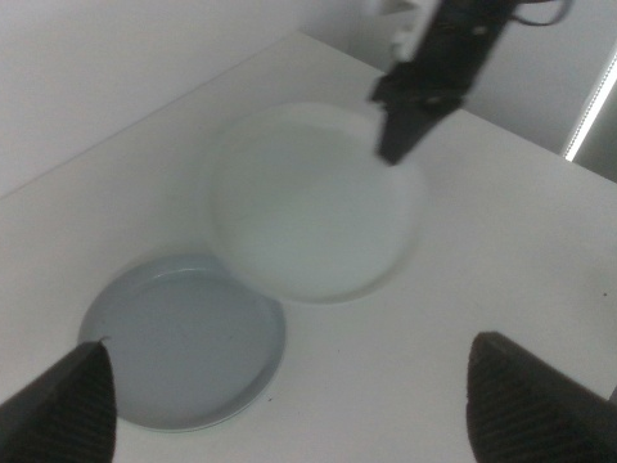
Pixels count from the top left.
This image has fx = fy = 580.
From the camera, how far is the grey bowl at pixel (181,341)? approx. 0.55 meters
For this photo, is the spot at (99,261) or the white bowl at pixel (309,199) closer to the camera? the white bowl at pixel (309,199)
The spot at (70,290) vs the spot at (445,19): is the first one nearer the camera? no
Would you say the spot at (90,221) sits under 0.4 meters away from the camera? no
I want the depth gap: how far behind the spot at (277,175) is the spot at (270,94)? approx. 0.31 meters
